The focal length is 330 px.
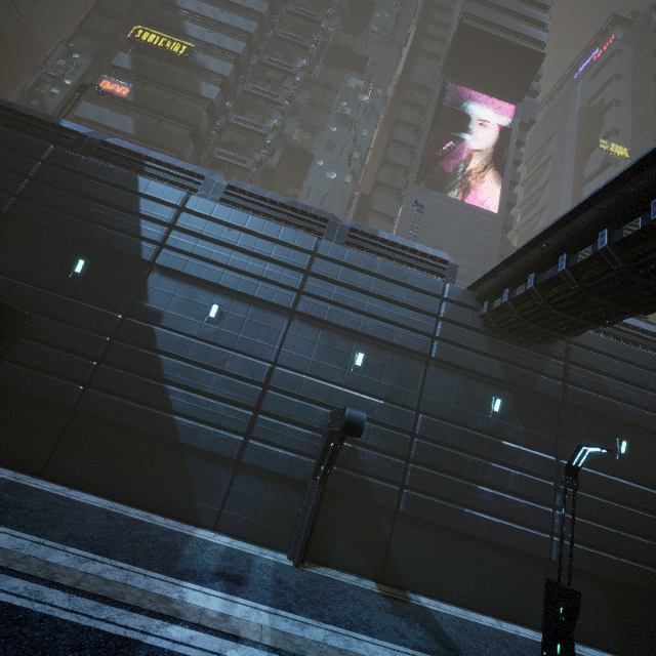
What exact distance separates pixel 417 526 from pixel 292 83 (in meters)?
36.1

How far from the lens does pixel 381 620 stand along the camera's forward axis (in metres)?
8.72

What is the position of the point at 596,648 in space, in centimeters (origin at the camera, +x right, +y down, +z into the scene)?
(953, 1138, 1166)

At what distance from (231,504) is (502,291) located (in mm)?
12951

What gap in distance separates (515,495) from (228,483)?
35.7ft

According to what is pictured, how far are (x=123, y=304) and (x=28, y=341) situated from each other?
130 inches

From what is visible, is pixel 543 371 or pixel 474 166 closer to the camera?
pixel 543 371

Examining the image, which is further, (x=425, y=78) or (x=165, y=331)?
(x=425, y=78)

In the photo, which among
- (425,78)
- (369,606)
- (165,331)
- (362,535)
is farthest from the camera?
(425,78)

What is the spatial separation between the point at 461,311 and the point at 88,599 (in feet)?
47.5

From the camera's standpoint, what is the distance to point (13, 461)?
10.9m

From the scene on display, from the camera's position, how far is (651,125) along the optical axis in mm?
45375

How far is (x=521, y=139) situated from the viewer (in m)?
37.6

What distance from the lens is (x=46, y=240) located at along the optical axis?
13102 mm

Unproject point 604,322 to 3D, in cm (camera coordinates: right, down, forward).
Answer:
(919, -19, 1091)

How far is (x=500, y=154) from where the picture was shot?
3553cm

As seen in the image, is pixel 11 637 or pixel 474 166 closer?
pixel 11 637

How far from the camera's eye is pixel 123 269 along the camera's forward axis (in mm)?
13188

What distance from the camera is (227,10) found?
31.4 metres

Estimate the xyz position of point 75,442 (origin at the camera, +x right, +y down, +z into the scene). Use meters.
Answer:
(-8.69, 3.93, 11.28)

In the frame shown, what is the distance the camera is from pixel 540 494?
12.6 m

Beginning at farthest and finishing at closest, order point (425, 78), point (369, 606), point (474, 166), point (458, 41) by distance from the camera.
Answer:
1. point (474, 166)
2. point (425, 78)
3. point (458, 41)
4. point (369, 606)

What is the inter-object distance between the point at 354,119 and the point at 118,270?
1145 inches
